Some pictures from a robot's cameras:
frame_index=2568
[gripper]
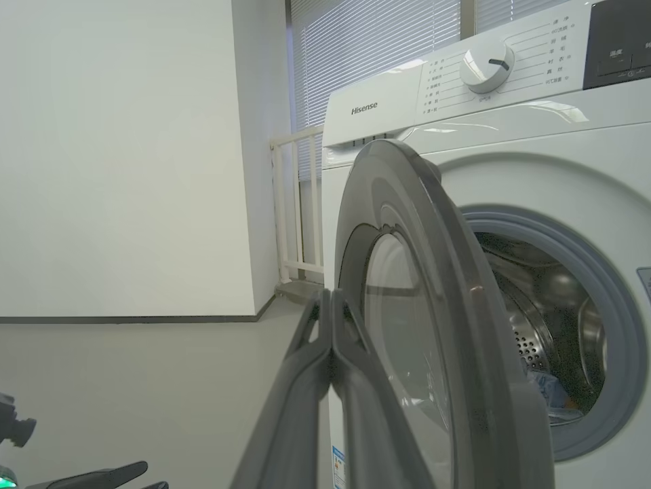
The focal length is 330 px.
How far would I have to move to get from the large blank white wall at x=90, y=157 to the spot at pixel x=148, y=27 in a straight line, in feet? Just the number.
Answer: 2.0
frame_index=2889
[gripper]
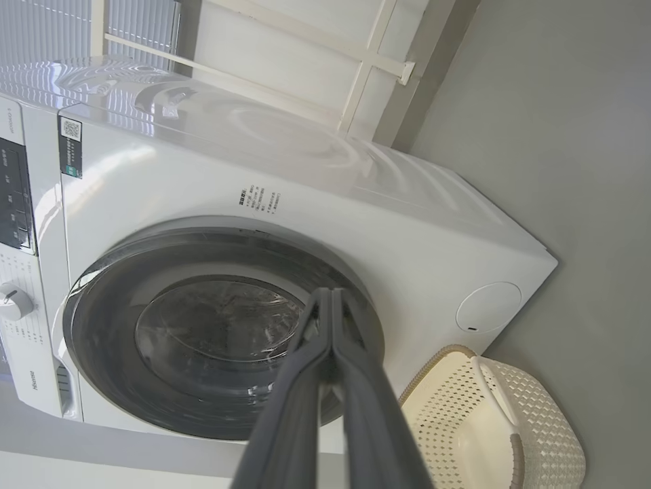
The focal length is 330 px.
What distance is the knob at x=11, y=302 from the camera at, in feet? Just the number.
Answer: 1.4
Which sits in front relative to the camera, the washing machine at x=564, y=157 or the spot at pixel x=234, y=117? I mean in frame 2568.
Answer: washing machine at x=564, y=157
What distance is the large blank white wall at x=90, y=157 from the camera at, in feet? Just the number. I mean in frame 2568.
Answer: 4.8
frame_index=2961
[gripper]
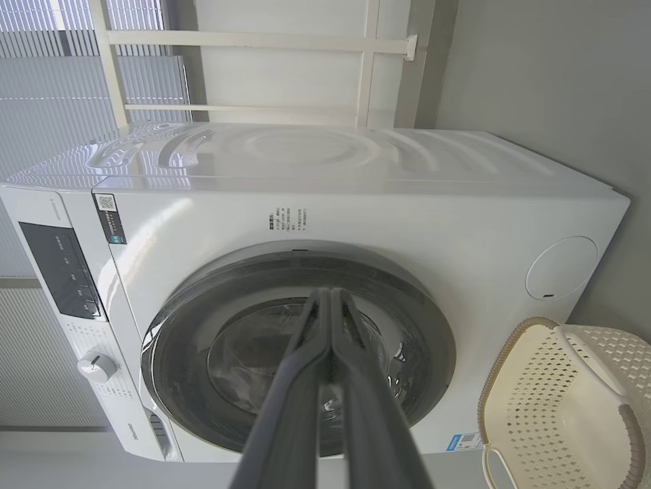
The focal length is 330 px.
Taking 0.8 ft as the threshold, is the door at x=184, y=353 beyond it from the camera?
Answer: yes
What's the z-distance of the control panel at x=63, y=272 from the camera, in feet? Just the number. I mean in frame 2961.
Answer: 1.4
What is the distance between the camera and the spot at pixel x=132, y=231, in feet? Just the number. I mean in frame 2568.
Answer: 5.0
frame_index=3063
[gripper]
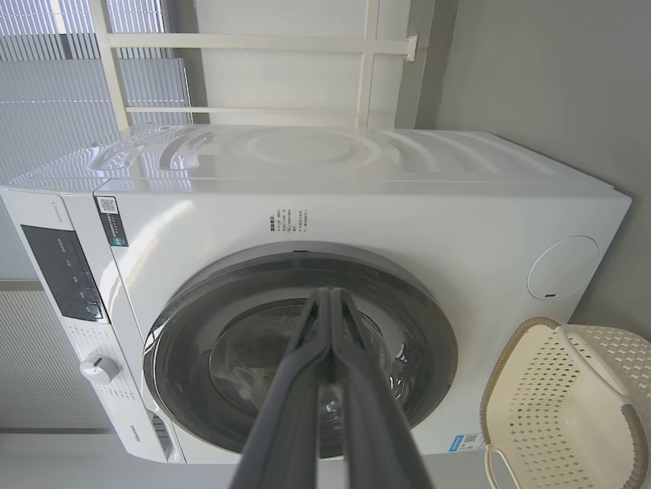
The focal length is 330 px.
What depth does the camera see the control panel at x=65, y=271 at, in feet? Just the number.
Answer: 1.4
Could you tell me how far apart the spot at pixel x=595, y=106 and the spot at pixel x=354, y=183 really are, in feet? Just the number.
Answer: 1.3
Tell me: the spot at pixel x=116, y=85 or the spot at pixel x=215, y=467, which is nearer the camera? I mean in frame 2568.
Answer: spot at pixel x=215, y=467
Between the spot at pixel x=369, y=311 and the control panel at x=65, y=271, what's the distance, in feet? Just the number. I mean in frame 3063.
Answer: 1.3
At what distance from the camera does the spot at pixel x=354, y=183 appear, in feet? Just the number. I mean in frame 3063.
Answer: 1.4
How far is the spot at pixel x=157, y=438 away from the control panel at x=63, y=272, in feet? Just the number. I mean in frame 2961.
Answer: 1.2
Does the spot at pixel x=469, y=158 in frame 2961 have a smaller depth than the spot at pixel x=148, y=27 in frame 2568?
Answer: yes
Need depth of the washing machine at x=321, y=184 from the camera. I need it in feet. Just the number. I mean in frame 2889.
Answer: 1.3
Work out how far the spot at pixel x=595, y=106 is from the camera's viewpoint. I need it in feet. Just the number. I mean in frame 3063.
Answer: 1.6
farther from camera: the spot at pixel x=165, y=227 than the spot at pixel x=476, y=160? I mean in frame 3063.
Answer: no
